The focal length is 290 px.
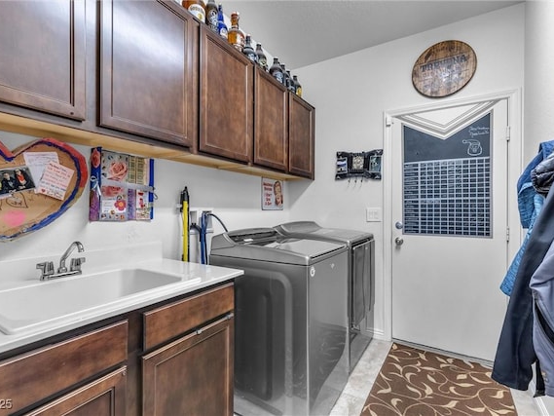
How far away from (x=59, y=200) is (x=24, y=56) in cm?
63

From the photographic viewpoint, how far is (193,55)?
5.05 feet

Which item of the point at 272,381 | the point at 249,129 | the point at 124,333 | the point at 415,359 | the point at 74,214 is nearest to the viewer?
the point at 124,333

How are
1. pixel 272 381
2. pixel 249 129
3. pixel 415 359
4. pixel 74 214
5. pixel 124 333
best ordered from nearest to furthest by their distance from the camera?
1. pixel 124 333
2. pixel 74 214
3. pixel 272 381
4. pixel 249 129
5. pixel 415 359

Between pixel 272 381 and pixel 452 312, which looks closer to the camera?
pixel 272 381

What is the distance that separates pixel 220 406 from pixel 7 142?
4.84ft

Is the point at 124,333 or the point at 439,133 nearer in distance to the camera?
the point at 124,333

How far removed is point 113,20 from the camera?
3.84 feet

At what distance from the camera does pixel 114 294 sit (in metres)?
1.40

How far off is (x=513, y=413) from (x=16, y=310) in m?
2.64

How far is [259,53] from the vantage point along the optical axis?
7.18 ft

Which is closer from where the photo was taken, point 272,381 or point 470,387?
point 272,381

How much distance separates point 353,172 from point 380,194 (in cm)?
32

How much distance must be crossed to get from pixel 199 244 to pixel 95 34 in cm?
131

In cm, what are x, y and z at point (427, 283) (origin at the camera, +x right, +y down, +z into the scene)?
(130, 65, 255)

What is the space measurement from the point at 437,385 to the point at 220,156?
2152mm

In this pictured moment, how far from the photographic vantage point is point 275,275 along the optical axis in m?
1.66

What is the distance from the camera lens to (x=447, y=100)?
248cm

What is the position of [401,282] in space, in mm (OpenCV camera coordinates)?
(1121, 667, 2648)

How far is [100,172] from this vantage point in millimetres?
1459

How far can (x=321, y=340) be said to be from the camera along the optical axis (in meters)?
1.70

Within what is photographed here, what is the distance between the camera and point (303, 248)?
5.80ft

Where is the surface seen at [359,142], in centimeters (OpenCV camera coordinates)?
(80, -63, 283)
